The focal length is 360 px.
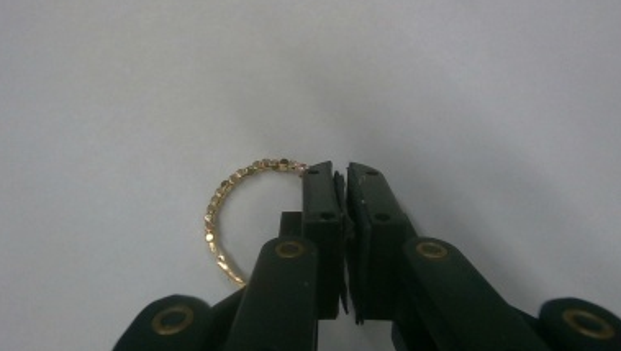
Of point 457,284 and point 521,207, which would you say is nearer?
point 457,284

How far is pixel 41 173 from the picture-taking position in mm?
122

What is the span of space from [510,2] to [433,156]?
81 millimetres

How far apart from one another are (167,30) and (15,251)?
9.7cm

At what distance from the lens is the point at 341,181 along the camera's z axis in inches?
3.84

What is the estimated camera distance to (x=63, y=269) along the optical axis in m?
0.111

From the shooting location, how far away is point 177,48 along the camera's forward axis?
140 mm

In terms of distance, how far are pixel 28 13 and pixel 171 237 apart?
11.9cm

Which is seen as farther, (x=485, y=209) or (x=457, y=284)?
(x=485, y=209)

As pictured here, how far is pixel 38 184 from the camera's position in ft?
0.396

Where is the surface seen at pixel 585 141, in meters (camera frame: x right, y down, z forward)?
(0.097, -0.012, 0.127)

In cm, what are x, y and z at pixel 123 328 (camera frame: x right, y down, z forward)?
(-5.6, 4.6, 10.5)

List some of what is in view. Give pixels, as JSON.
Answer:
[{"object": "gold bracelet", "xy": [228, 217]}]

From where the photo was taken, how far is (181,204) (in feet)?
0.389

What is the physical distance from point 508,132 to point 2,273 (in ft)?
0.577

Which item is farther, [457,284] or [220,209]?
[220,209]

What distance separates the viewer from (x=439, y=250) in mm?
71

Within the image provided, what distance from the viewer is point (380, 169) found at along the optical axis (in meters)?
0.123
